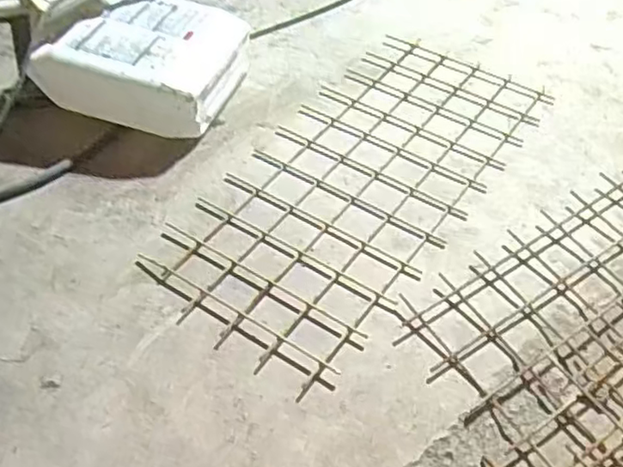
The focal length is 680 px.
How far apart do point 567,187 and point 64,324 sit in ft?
2.06

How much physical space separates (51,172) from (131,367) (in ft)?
1.10

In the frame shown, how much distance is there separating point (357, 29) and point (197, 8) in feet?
0.88

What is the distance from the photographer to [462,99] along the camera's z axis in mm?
984

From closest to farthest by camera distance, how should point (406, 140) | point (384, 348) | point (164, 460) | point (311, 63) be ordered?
point (164, 460), point (384, 348), point (406, 140), point (311, 63)

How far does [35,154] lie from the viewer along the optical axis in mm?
936

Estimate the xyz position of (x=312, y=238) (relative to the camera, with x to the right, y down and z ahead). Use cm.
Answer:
(0.1, 0.6, 82.0)

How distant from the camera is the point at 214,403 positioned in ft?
2.25

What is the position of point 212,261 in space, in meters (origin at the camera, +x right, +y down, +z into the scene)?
(-0.116, 0.033, 0.805)

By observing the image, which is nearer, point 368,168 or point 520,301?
point 520,301

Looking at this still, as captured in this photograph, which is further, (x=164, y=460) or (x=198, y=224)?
(x=198, y=224)

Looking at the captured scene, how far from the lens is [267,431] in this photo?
66.3cm

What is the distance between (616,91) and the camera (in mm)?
978

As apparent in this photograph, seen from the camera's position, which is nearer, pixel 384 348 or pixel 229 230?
pixel 384 348

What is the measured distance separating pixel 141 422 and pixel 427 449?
283 millimetres

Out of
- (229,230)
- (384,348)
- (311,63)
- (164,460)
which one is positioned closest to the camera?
(164,460)

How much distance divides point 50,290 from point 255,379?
267 mm

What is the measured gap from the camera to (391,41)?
108.0cm

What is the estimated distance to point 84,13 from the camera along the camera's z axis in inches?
38.30

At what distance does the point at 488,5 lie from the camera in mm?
1139

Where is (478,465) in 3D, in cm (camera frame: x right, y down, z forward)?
(15.9, 22.2, 63.8)

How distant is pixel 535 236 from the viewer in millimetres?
806

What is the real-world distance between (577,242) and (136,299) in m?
0.52
